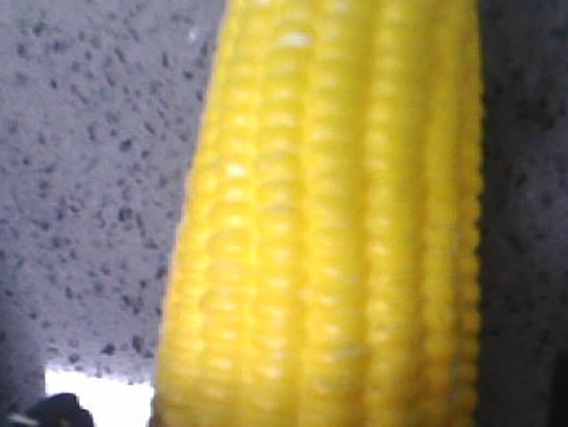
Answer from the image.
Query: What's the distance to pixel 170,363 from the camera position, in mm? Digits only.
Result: 112
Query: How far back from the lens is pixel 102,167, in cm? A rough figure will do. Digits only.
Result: 16
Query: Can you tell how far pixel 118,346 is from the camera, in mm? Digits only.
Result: 155
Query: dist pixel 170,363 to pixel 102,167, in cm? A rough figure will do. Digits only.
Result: 6
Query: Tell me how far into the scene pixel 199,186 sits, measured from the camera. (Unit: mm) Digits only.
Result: 114
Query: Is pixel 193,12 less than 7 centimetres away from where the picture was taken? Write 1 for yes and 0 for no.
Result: 0
